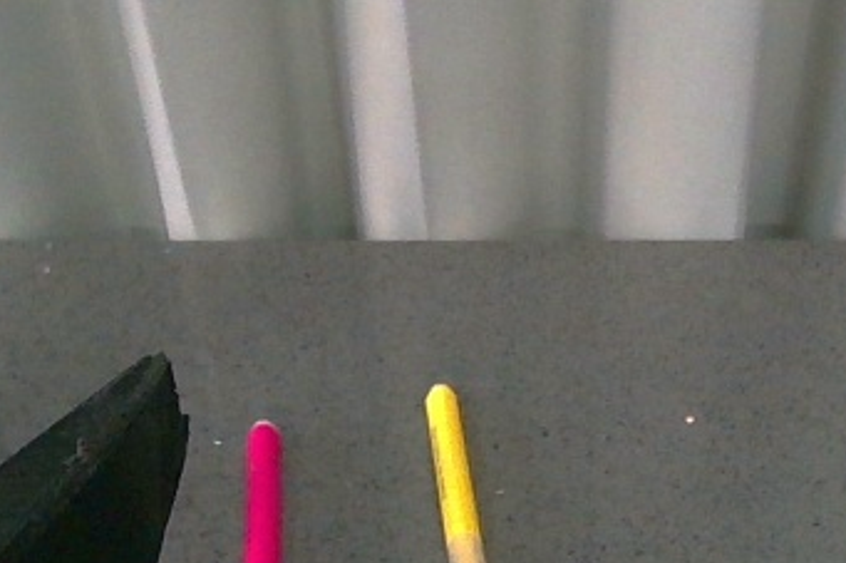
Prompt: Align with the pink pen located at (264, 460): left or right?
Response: Left

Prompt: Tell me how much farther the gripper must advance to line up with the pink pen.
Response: 0.260 m

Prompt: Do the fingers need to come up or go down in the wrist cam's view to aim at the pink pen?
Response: Down

